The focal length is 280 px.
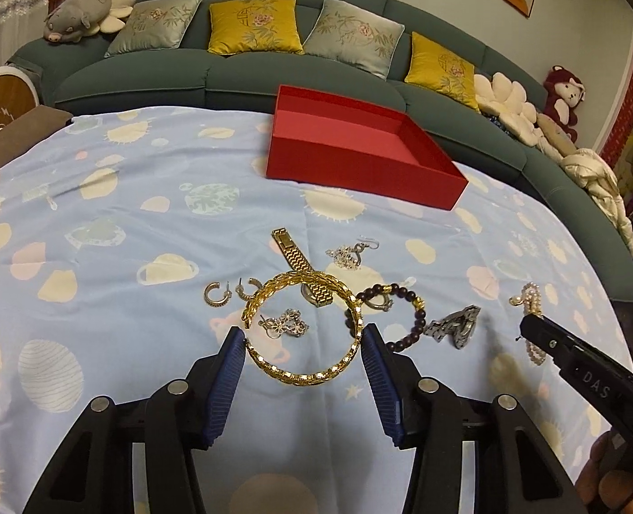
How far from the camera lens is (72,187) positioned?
20.8 centimetres

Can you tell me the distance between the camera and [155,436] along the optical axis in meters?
0.048

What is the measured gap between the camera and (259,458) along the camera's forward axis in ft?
0.384

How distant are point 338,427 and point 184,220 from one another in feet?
0.643

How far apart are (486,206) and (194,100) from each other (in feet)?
2.971

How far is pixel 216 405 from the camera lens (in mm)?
71

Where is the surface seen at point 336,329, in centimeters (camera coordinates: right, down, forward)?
(1.3, 4.8, 18.4)

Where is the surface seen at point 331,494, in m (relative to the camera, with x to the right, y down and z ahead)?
(0.010, 0.127, 0.110)

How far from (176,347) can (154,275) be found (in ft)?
0.192

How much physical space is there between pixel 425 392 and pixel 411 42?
1.652m

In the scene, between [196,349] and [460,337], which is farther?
[460,337]

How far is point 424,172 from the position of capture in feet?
0.941

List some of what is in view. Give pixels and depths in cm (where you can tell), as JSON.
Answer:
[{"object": "gold chain-link bangle", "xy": [303, 325]}, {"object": "shallow red cardboard box", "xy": [393, 141], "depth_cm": 45.6}]

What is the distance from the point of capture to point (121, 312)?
0.481 feet

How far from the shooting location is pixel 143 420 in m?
0.058

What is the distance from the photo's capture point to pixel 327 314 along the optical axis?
19.0 centimetres

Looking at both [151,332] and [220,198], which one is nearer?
[151,332]

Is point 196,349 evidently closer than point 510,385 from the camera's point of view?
Yes
